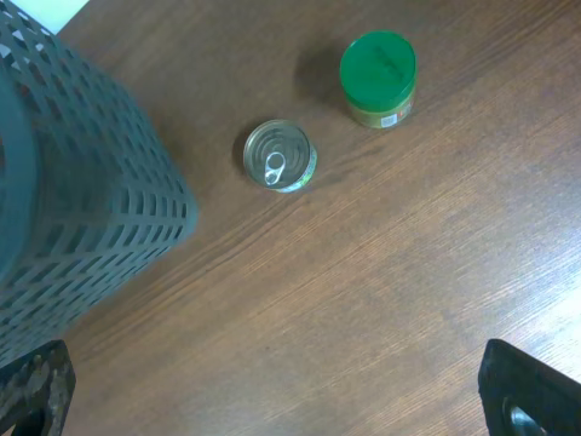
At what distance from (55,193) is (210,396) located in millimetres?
331

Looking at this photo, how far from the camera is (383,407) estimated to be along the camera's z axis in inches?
16.18

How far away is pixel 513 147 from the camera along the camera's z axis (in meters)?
0.391

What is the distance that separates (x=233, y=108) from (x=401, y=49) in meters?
0.212

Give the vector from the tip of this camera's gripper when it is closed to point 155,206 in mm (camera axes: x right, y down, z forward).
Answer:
(-123, -45, 268)

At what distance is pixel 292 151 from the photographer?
0.418m

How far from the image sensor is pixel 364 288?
421 millimetres

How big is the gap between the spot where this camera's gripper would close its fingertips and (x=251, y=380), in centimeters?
38.8

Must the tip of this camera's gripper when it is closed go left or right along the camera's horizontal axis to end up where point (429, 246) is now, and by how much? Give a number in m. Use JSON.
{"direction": "right", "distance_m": 0.145}

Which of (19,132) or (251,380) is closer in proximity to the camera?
(19,132)

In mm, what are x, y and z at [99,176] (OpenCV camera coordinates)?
(-137, -30, 278)

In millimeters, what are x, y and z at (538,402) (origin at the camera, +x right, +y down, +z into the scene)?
(47, 35, 76)

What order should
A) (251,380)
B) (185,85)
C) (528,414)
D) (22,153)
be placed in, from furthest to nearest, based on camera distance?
1. (185,85)
2. (251,380)
3. (22,153)
4. (528,414)

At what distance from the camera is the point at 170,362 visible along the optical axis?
478 millimetres

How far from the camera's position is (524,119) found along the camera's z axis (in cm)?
38.9

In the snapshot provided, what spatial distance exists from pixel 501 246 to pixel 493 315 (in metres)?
0.068

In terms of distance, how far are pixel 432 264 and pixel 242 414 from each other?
0.272 meters

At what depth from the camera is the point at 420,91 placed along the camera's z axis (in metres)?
0.416

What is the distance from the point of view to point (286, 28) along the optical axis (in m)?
0.461

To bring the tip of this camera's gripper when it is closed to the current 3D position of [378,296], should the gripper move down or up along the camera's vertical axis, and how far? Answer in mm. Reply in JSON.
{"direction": "down", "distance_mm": 48}

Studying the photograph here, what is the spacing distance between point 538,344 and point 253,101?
0.392 m

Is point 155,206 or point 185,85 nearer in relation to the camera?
point 155,206

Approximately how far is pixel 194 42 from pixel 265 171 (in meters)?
0.209

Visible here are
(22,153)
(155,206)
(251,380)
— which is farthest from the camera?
(251,380)

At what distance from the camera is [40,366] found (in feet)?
0.262

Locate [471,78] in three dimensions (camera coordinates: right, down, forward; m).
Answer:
(0.185, -0.143, 0.404)

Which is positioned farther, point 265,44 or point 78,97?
point 265,44
